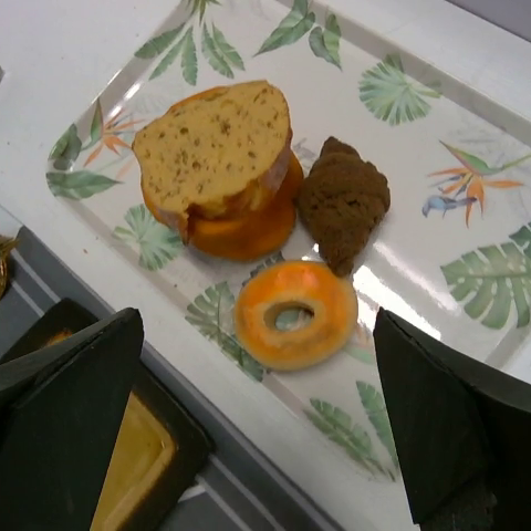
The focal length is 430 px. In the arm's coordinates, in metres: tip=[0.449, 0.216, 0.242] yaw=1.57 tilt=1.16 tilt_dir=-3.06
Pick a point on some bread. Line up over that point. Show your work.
Bread: at (212, 157)
Going straight down, the gripper lands at: (309, 359)
Error right in the image ≈ -0.055 m
Error up in the image ≈ 0.125 m
Image right, in the arm's axes = (cos(yaw), sin(yaw)) = (cos(1.57), sin(1.57)) = (0.001, 1.000)
Image up, in the arm's axes = (-sin(yaw), cos(yaw)) = (-1.000, 0.001)
Move = error right × image right + error up × image up = -0.055 × (0.001, 1.000) + 0.125 × (-1.000, 0.001) = (-0.125, -0.055) m
Target = tip + move = (0.449, 0.216) + (-0.125, -0.055) = (0.324, 0.161) m
Length of the move = √((-0.125)² + (-0.055)²) = 0.137 m
Lined up already (within 0.02 m)? 0.137 ≥ 0.02, so no
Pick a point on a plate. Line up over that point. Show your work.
Plate: at (502, 210)
Going straight down, the gripper lands at: (309, 359)
Error right in the image ≈ 0.156 m
Error up in the image ≈ 0.120 m
Image right, in the arm's axes = (cos(yaw), sin(yaw)) = (cos(1.57), sin(1.57)) = (0.001, 1.000)
Image up, in the arm's axes = (-sin(yaw), cos(yaw)) = (-1.000, 0.001)
Move = error right × image right + error up × image up = 0.156 × (0.001, 1.000) + 0.120 × (-1.000, 0.001) = (-0.120, 0.156) m
Target = tip + move = (0.449, 0.216) + (-0.120, 0.156) = (0.329, 0.372) m
Length of the move = √((-0.120)² + 0.156²) = 0.197 m
Lined up already (within 0.02 m)? 0.197 ≥ 0.02, so no
